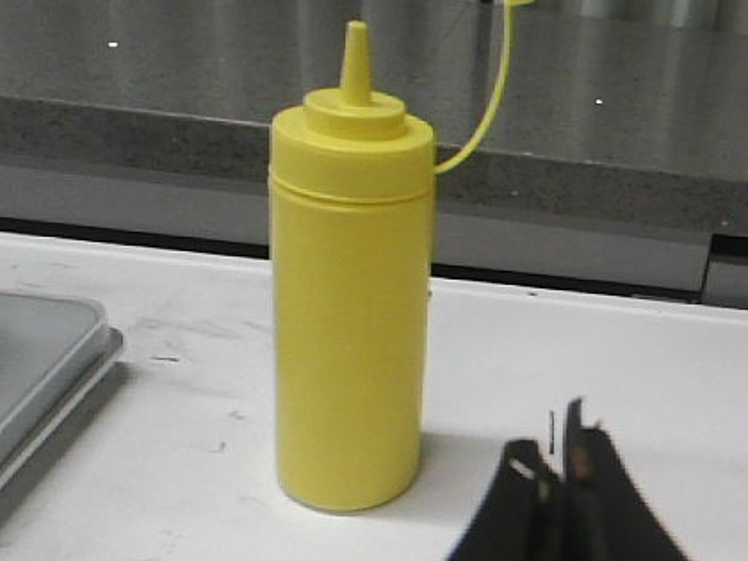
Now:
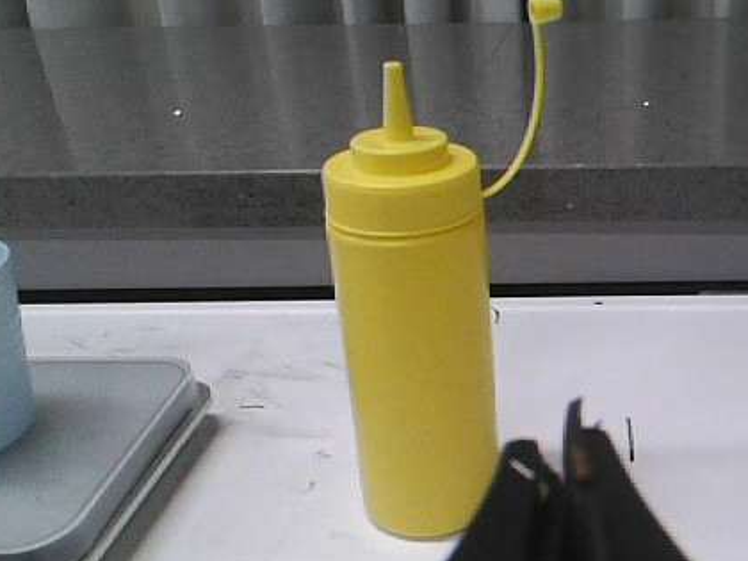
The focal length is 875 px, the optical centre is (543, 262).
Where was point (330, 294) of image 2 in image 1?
[260, 253]
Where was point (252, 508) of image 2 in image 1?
[156, 463]
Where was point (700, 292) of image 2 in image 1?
[632, 295]
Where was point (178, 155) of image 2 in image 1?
[112, 89]
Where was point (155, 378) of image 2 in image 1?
[65, 318]
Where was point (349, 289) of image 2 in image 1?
[287, 250]
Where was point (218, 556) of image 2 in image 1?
[116, 509]
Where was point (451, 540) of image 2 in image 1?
[363, 515]
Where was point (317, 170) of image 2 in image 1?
[259, 123]
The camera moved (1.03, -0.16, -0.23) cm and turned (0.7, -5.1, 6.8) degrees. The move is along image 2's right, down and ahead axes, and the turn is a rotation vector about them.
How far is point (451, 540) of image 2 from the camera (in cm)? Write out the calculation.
Same point in image 1: (363, 515)
Lens distortion: small
Without the rotation = (363, 515) rotated by (-0.7, 5.1, -6.8) degrees = (474, 538)
Disparity in x = 474 - 451 = 23 px
Pixels from centre = 474 - 543 = -69 px
Depth = (focal length * move right - pixels from centre * move ahead) / disparity = (875 * 1.03 - (-69) * (-0.23)) / 23 = (901.25 - 15.87) / 23 = 885.38 / 23 = 38.5 cm
